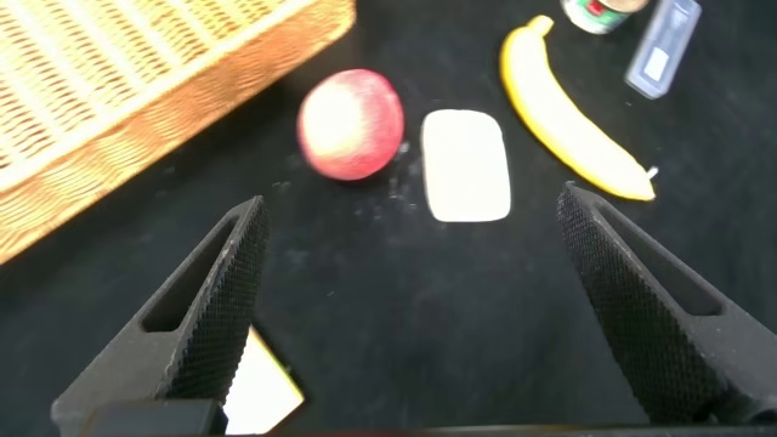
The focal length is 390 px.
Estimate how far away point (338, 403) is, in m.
0.260
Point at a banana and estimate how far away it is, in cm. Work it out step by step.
Pixel: (571, 135)
Opposite edges: (513, 32), (613, 193)
Size in the image = sqrt((613 - 513)**2 + (193 - 32)**2) = 190 px
Physical size ~ 15.5 cm
Depth = focal length * physical size / size in the image = 390 * 15.5 / 190 = 31.8 cm
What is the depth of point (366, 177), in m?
0.297
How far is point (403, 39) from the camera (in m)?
0.329
